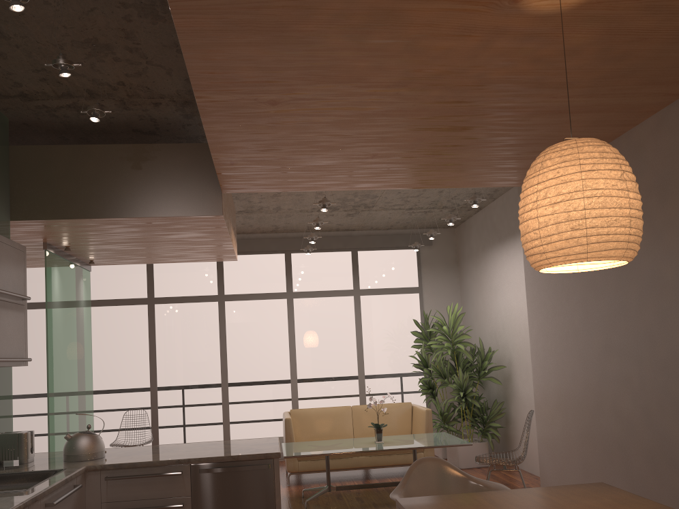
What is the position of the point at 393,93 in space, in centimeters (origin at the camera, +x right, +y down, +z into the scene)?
(27, -80, 312)

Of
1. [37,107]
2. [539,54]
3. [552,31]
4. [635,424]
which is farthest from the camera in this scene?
[37,107]

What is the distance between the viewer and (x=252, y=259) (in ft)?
29.8

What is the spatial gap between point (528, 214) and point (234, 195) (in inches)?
207

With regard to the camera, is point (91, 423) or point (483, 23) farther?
point (91, 423)

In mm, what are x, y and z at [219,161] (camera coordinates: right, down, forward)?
(-784, -600, 3989)

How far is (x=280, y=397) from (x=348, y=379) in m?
1.05

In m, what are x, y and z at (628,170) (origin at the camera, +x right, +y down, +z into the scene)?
(0.97, -0.28, 2.08)

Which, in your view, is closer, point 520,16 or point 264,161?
point 520,16

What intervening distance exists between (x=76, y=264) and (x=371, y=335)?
4.49 m

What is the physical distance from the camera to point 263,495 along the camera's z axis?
12.1 feet

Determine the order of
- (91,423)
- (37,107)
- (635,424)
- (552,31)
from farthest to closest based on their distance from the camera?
(91,423) → (37,107) → (635,424) → (552,31)

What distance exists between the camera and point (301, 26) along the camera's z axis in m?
2.47

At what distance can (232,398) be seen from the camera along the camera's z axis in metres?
8.69

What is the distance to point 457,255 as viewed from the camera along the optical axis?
373 inches

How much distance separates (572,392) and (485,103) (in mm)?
2431

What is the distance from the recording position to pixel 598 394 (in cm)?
416

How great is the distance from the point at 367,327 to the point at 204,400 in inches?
105

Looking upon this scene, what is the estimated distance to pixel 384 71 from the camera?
9.48ft

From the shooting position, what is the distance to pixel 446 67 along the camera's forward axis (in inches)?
113

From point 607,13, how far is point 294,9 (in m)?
1.24

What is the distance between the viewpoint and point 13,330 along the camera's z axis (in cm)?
349

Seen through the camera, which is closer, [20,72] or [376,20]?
[376,20]
